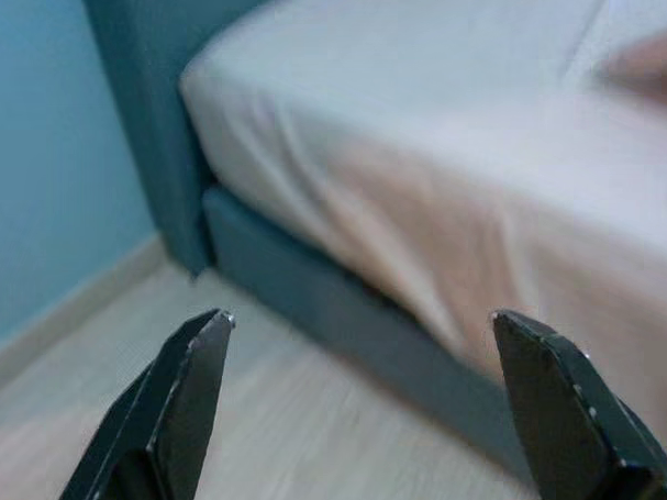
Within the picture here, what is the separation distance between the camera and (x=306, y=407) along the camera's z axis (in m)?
0.685

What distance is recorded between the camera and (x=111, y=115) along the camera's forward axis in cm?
60.8

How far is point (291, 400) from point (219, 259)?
29.7 cm

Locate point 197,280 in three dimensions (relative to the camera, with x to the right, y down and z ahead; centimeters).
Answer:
(-26.1, 5.9, 85.2)

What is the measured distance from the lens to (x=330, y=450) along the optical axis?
0.636m

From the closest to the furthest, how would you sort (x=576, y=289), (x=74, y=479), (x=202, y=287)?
(x=74, y=479), (x=576, y=289), (x=202, y=287)

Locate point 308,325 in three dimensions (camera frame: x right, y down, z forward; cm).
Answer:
(-4.3, 13.0, 76.2)

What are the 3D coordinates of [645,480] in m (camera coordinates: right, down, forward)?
(0.045, 0.033, 0.064)

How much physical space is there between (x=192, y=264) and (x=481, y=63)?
1.952 feet

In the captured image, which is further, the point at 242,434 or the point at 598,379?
the point at 242,434

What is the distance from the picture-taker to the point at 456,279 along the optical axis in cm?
44.5

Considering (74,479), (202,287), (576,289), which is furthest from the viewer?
(202,287)

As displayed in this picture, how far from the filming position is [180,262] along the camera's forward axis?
2.795 feet

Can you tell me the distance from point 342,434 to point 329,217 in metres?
0.336

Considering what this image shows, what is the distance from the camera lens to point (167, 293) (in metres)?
0.829

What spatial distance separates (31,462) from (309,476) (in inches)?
14.82

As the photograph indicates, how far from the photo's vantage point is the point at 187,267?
2.805 ft

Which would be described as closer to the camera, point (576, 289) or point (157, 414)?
point (157, 414)

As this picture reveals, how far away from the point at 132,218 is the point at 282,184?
1.089 ft

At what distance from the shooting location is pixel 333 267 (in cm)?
59.5

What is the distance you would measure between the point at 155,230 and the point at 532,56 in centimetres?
65.0

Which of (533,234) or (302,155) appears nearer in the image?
(533,234)

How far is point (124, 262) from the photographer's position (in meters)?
0.779
